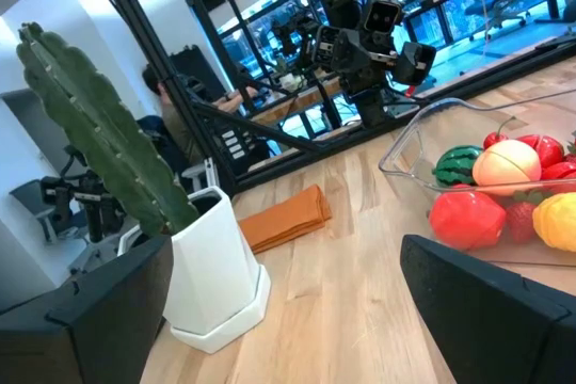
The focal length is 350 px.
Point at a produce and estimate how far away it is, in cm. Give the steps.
Position in the image: (570, 217)
Edges: (570, 193), (570, 250)
Size in pixels = 250 − 193 = 57 px
Actual size ≈ 4.3 cm
Distance = focal length × actual size / size in pixels = 350 × 4.3 / 57 = 26.4 cm
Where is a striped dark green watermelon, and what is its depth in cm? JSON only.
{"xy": [451, 172], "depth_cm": 37.3}
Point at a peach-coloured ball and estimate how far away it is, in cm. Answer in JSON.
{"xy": [508, 164], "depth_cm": 30.3}
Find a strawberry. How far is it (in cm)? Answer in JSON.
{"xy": [520, 211], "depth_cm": 28.0}
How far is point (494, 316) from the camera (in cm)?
7.2
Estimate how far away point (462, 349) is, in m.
0.082
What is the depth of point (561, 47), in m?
0.613
